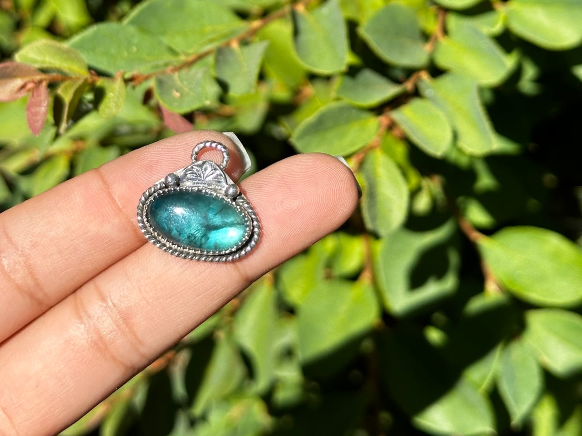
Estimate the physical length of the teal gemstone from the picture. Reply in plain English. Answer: It's 1.7 cm long.
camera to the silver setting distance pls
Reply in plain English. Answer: That's 19.3 cm.
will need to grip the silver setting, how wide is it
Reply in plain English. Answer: I'd estimate 1.9 cm.
